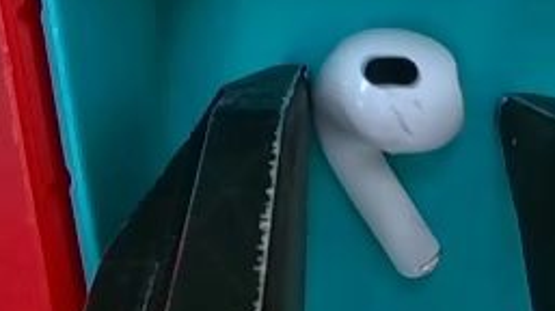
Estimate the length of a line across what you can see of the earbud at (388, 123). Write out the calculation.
True size ~ 2.8 cm
Edges: (388, 29), (388, 260)
Size in the image = 260 - 29 = 231 px
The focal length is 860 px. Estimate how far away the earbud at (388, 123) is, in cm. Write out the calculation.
Depth = focal length * true size / size in the image = 860 * 2.8 / 231 = 10.4 cm
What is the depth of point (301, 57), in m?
0.104
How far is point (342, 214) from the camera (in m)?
0.106
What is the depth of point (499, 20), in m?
0.102
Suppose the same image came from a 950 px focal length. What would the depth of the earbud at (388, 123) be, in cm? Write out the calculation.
Depth = focal length * true size / size in the image = 950 * 2.8 / 231 = 11.5 cm
